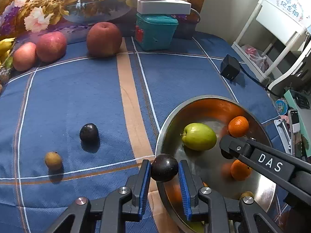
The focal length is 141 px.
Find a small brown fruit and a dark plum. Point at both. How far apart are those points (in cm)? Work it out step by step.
Small brown fruit: pixel (53, 160), depth ≈ 13.2 cm
Dark plum: pixel (164, 167), depth ≈ 11.5 cm
Difference in the image plane ≈ 13.7 cm
Depth difference = 13.2 − 11.5 = 1.7 cm
Distance = √(difference in the image plane² + depth difference²) = √(13.7² + 1.7²) = 13.8 cm
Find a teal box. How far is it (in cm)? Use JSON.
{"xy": [154, 31], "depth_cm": 25.1}
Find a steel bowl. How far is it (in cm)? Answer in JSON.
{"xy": [167, 125], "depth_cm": 18.0}
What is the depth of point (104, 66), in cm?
24.1
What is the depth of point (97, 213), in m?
0.06
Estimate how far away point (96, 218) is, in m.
0.06
